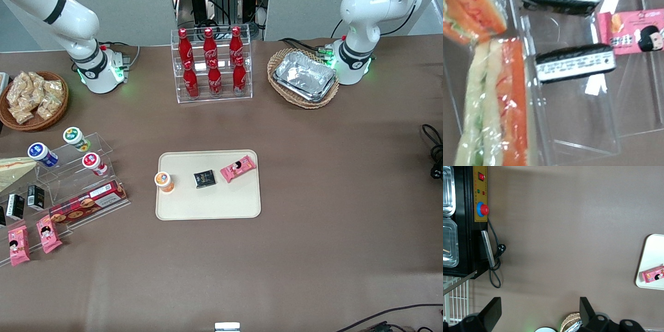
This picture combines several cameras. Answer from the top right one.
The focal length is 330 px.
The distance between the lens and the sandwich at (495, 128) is 0.225m.
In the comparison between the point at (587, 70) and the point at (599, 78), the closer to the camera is the point at (587, 70).
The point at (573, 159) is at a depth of 0.458m.
